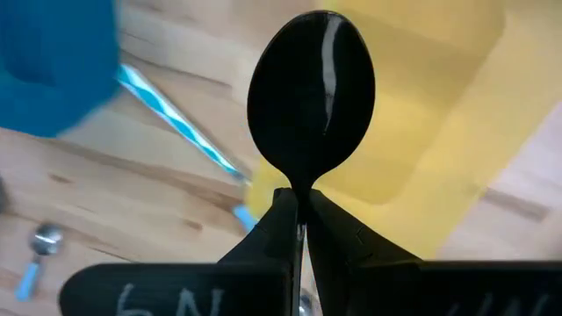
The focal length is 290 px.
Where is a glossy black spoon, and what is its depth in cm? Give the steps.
Pixel: (311, 96)
Endpoints: (261, 152), (362, 39)
Size in pixels = sqrt((362 - 261)**2 + (152 - 39)**2) = 152 px
Actual size ~ 5.0 cm
Depth = focal length * actual size / size in pixels = 290 * 5.0 / 152 = 9.5 cm
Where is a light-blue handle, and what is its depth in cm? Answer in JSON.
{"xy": [24, 290], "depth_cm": 37.2}
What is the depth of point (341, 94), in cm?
9.4
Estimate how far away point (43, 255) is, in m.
0.34
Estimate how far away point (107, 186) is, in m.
0.28
